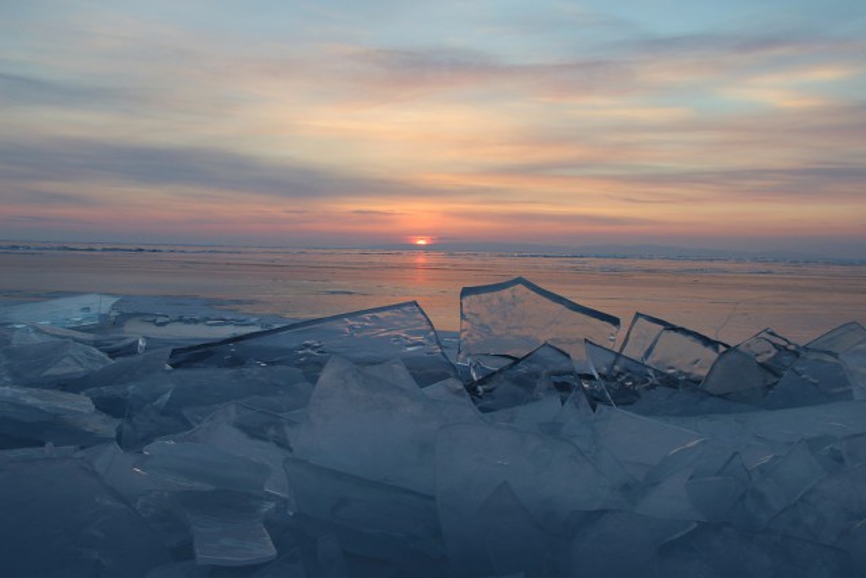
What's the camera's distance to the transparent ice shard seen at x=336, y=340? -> 122 inches
